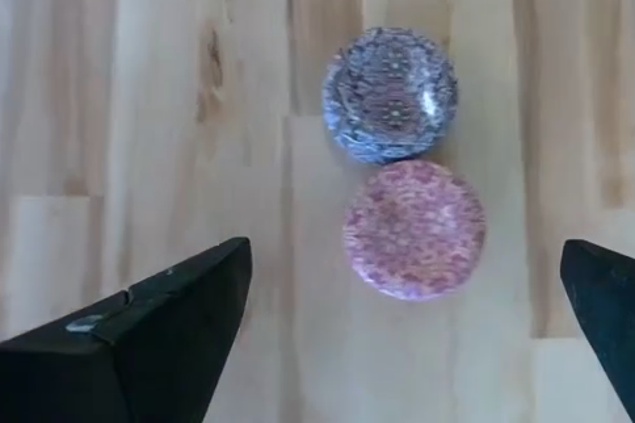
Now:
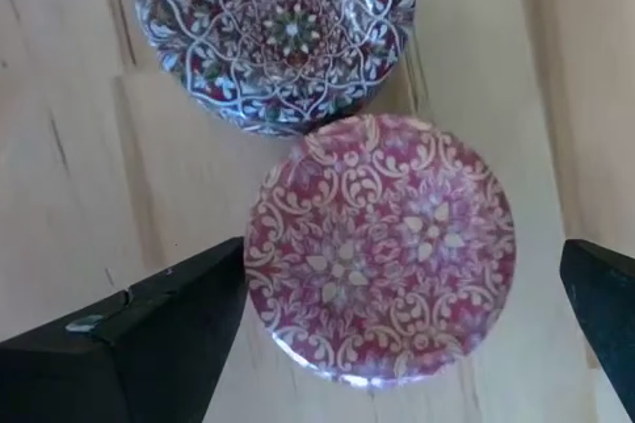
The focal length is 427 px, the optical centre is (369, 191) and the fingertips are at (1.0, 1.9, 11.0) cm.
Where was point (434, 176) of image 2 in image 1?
[442, 191]
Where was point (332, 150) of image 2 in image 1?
[389, 178]
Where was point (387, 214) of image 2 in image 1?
[417, 210]
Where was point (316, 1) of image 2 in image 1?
[409, 102]
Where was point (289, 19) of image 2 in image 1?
[394, 108]
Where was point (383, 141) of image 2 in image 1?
[415, 173]
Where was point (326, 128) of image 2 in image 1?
[391, 165]
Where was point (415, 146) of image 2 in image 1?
[430, 176]
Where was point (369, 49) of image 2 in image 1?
[430, 128]
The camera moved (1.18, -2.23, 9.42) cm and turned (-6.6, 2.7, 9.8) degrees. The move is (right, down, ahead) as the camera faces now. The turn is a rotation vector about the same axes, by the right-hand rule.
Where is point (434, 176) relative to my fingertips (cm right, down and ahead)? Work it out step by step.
Same point in image 1: (442, 191)
Lens distortion: small
Corrected for the turn = (442, 191) rotated by (6.6, -2.7, -9.8) degrees = (417, 131)
Shift in y = 131 - 176 = -45 px
Pixels from centre = 131 - 191 = -60 px
Depth = (focal length × move down - pixels from centre × move ahead) / shift = (427 × (-2.23) - (-60) × 9.42) / (-45) = (-952.21 - (-565.2)) / (-45) = -387.01 / (-45) = 8.6 cm
Right of the camera = (x - centre x) × depth / focal length = (434 - 369) × 8.6 / 427 = 1.3 cm
Down from the camera = (y - centre y) × depth / focal length = (176 - 191) × 8.6 / 427 = -0.3 cm
From the fingertips = (right, down, depth) - fingertips = (1.3, -0.3, 8.6) - (1.0, 1.9, 11.0) = (0.3, -2.2, -2.4) cm
Between the fingers? no
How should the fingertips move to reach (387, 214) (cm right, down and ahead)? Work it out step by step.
Same point in image 1: (417, 210)
Lens distortion: small
Corrected for the turn = (417, 210) rotated by (6.6, -2.7, -9.8) degrees = (395, 154)
Shift in y = 154 - 214 = -60 px
Pixels from centre = 154 - 191 = -37 px
Depth = (focal length × move down - pixels from centre × move ahead) / shift = (427 × (-2.23) - (-37) × 9.42) / (-60) = (-952.21 - (-348.54)) / (-60) = -603.67 / (-60) = 10.1 cm
Right of the camera = (x - centre x) × depth / focal length = (387 - 369) × 10.1 / 427 = 0.4 cm
Down from the camera = (y - centre y) × depth / focal length = (214 - 191) × 10.1 / 427 = 0.5 cm
From the fingertips = (right, down, depth) - fingertips = (0.4, 0.5, 10.1) - (1.0, 1.9, 11.0) = (-0.6, -1.4, -0.9) cm
Between the fingers? maybe
